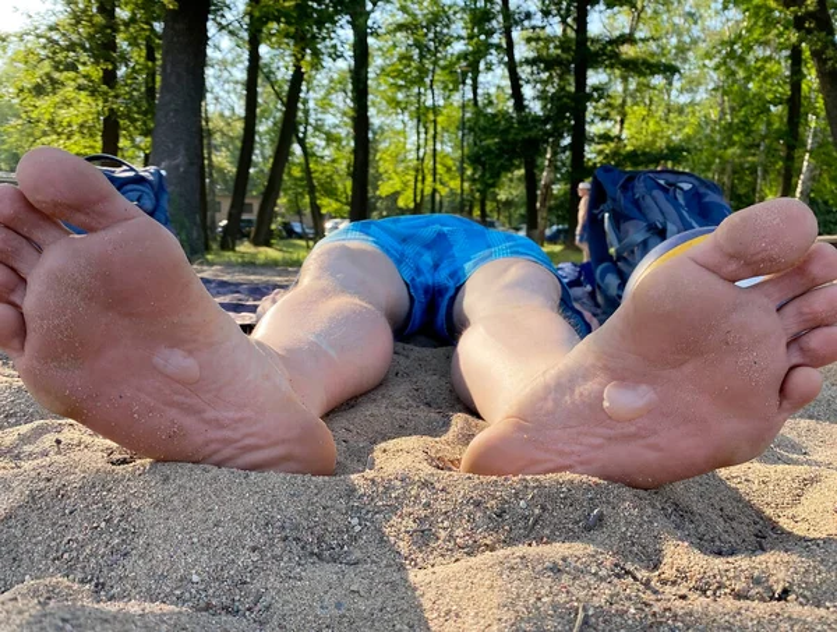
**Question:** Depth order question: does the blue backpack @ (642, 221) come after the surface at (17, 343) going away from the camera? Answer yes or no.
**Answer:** yes

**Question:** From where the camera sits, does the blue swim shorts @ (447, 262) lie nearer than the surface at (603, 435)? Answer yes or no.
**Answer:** no

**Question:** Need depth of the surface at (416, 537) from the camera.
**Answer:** Estimated at 137.4 centimetres.

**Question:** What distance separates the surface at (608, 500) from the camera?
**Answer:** The surface at (608, 500) sits about 141.0 centimetres away.

